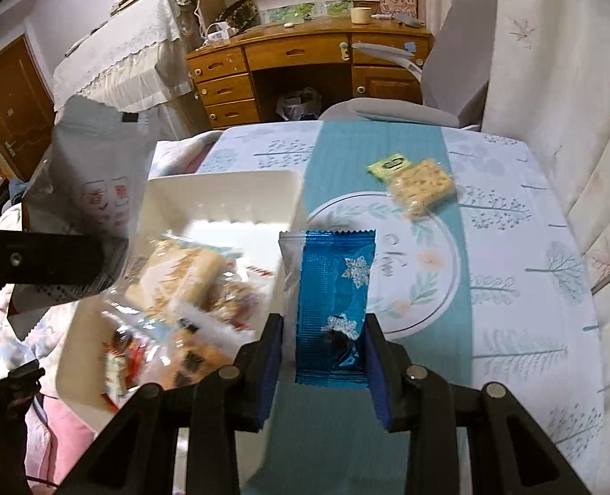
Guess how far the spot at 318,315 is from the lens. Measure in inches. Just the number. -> 4.4
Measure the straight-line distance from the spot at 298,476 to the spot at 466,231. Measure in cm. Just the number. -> 34.3
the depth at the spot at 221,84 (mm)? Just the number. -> 1180
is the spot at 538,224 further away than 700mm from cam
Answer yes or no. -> no
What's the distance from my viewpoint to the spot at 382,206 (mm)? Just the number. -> 350
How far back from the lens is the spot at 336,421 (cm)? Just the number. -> 21.4
